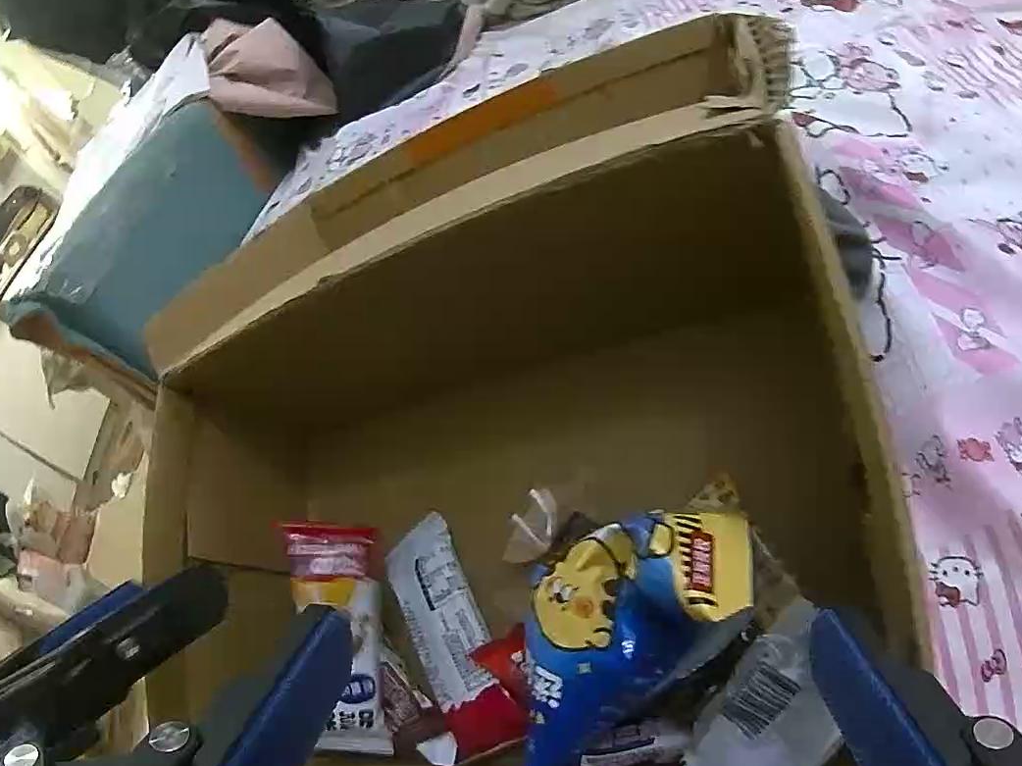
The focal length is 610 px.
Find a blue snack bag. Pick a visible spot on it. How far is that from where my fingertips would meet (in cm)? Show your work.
Where the fingertips would meet: at (584, 609), depth: about 12.9 cm
Blue snack bag: at (644, 597), depth: about 16.5 cm
Ahead = object depth - fingertip depth = 16.5 - 12.9 = 3.6 cm
Right of the fingertips: about 1.7 cm
Down from the fingertips: about 0.7 cm
Distance = sqrt(ahead^2 + right^2 + down^2) = sqrt(3.6^2 + 1.7^2 + 0.7^2) = 4.0 cm
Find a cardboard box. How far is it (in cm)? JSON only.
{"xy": [623, 301], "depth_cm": 22.2}
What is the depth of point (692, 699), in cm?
18.3
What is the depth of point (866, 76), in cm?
31.6
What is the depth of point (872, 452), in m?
0.123
